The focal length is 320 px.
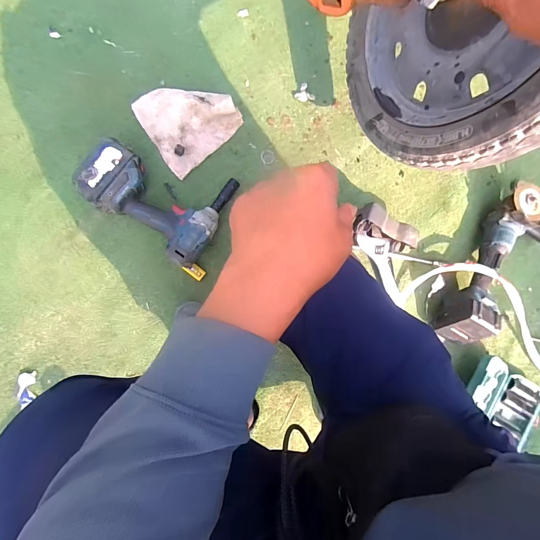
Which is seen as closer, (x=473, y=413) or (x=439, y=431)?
(x=439, y=431)

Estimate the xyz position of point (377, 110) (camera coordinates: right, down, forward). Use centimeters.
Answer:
(18.5, -27.4, 54.9)

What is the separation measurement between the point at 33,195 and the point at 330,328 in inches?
25.30

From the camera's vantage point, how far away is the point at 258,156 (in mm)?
704

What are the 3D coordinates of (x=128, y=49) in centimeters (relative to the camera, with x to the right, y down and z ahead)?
(-30.5, -47.6, 68.9)

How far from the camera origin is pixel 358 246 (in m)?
0.70

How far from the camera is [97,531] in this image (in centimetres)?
15.1

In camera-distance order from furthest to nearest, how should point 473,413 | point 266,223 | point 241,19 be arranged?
point 241,19
point 473,413
point 266,223

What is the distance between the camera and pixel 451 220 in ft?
2.50

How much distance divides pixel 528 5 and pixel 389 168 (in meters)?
0.55

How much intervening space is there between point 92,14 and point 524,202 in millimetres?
1022

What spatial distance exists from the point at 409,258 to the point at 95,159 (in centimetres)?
68.3

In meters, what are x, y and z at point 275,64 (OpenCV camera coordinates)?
(0.013, -0.470, 0.730)

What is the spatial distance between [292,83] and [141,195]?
1.406 feet

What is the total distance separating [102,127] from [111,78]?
0.388 feet

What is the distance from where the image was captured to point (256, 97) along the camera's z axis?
71.5 cm

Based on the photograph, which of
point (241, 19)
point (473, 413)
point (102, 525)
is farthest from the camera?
point (241, 19)

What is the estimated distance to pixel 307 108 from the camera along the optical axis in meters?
0.73

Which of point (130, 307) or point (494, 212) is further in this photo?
point (494, 212)

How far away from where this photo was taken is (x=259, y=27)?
731 millimetres

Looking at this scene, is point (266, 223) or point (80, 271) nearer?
point (266, 223)

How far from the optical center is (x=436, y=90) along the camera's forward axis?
475 mm

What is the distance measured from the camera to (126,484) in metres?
0.15
